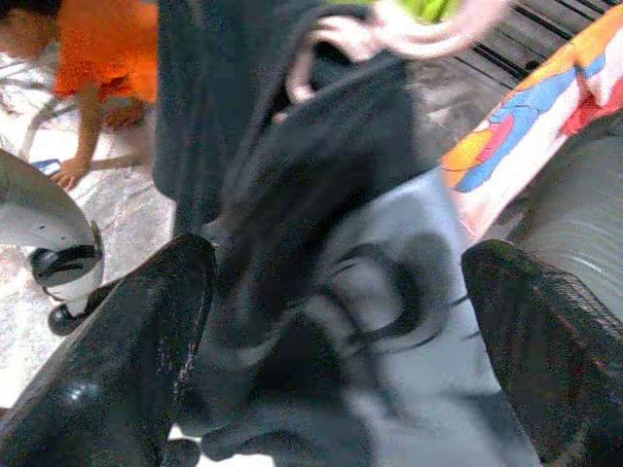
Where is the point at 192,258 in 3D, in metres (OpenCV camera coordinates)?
(-0.025, 0.007, 0.084)

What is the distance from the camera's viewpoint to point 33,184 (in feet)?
1.338

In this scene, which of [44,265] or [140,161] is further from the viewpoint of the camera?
[140,161]

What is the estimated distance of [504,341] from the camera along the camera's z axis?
0.272 feet

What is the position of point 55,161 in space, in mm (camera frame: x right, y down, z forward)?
(-601, -156, 931)

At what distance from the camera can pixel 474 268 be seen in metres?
0.099

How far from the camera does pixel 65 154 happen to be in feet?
3.113

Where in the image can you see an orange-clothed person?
(102, 53)

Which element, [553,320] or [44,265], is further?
[44,265]

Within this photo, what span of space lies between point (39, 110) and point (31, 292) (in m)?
0.475

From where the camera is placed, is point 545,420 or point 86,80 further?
point 86,80

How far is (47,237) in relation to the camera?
451 mm

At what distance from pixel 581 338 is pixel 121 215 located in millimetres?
969

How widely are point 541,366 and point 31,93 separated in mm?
1255

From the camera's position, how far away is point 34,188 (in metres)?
0.409

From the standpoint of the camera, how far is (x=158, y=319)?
6.6 cm

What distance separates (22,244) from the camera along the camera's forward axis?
436 millimetres

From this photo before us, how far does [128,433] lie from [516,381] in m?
0.072
